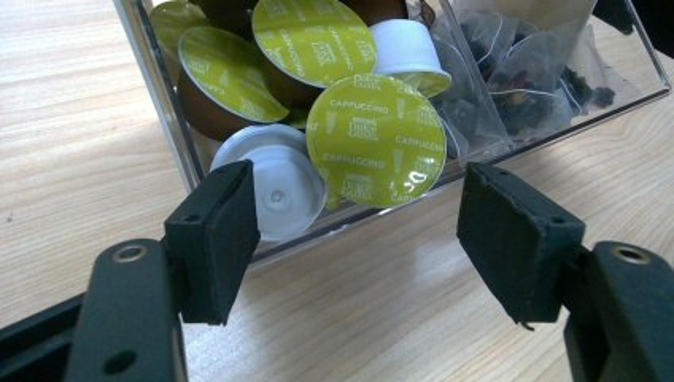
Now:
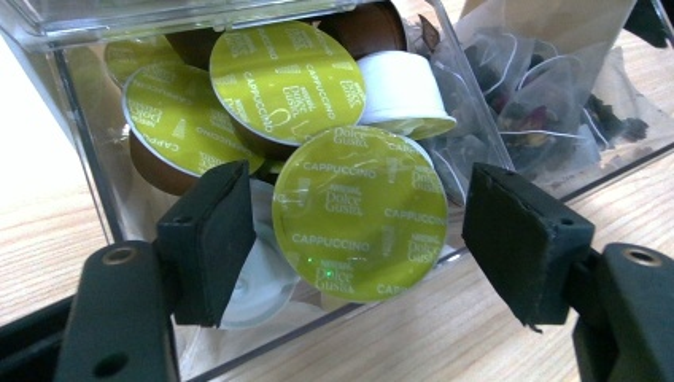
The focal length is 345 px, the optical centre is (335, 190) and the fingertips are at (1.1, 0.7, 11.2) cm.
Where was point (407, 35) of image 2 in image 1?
[409, 11]
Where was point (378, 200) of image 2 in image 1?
[390, 130]
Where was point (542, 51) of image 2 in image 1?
[525, 31]
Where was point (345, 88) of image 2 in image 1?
[360, 46]
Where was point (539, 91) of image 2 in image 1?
[522, 61]
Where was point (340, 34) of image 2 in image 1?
[354, 5]
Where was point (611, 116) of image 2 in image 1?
[583, 86]
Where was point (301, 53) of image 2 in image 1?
[323, 17]
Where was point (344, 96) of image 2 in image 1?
[359, 52]
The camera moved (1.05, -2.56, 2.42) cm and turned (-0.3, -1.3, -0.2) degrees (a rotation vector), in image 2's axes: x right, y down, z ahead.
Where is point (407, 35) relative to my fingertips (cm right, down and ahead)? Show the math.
In image 1: (409, 11)
Lens distortion: small
With the camera's turn undone = (409, 11) rotated by (0.3, 1.3, 0.2) degrees = (418, 8)
Parallax in y = 8 - 35 = -27 px
Pixels from centre = 8 - 190 = -182 px
Depth = (focal length * move down - pixels from centre * move ahead) / parallax = (345 * (-2.56) - (-182) * 2.42) / (-27) = (-883.2 - (-440.44)) / (-27) = -442.76 / (-27) = 16.4 cm
Right of the camera = (x - centre x) * depth / focal length = (407 - 335) * 16.4 / 345 = 3.4 cm
Down from the camera = (y - centre y) * depth / focal length = (35 - 190) * 16.4 / 345 = -7.4 cm
Offset = (right, down, depth) - fingertips = (3.4, -7.4, 16.4) - (1.1, 0.7, 11.2) = (2.3, -8.1, 5.2) cm
Would closing now pinch that exact spot? no
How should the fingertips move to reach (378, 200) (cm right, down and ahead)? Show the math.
In image 1: (390, 130)
Lens distortion: small
With the camera's turn undone = (390, 130) rotated by (0.3, 1.3, 0.2) degrees = (398, 128)
Parallax in y = 128 - 200 = -72 px
Pixels from centre = 128 - 190 = -62 px
Depth = (focal length * move down - pixels from centre * move ahead) / parallax = (345 * (-2.56) - (-62) * 2.42) / (-72) = (-883.2 - (-150.04)) / (-72) = -733.16 / (-72) = 10.2 cm
Right of the camera = (x - centre x) * depth / focal length = (378 - 335) * 10.2 / 345 = 1.3 cm
Down from the camera = (y - centre y) * depth / focal length = (200 - 190) * 10.2 / 345 = 0.3 cm
Offset = (right, down, depth) - fingertips = (1.3, 0.3, 10.2) - (1.1, 0.7, 11.2) = (0.2, -0.4, -1.0) cm
Would closing now pinch that exact spot? yes
